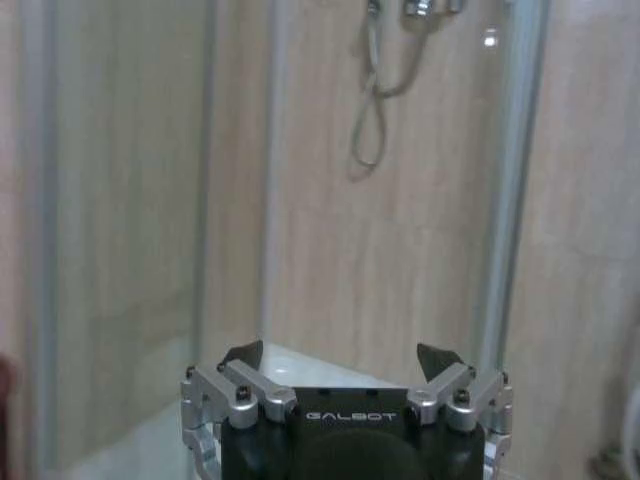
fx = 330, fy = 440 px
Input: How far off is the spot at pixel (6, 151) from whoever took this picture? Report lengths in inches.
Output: 22 inches.
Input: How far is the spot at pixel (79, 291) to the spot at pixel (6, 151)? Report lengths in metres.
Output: 0.23 metres.
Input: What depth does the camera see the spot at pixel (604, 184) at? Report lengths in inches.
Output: 39 inches.
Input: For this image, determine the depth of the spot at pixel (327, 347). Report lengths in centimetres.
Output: 131 centimetres.
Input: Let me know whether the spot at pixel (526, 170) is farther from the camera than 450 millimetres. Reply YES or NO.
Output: YES.
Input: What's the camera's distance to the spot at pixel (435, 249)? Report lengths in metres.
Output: 1.16 metres.
